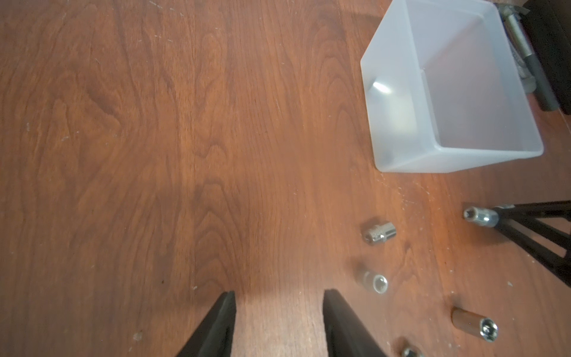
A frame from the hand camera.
Query: How far away does the surface at (127,159) sit from the point where this was shot? Report lengths in meters.
Result: 0.163m.
Query: Estimate, in the real 3D scene, the distance from the surface at (215,139) to the surface at (202,332). Report lengths in meters.
Result: 0.145m.
Query: Quick one: depth of the surface at (447,106)? Report lengths in meters.
Result: 0.228m.
Query: Check if the surface at (406,89) is closer to camera than the surface at (350,141).
Result: Yes.
Query: Say the depth of the surface at (408,297). Report lengths in meters.
Result: 0.188m.
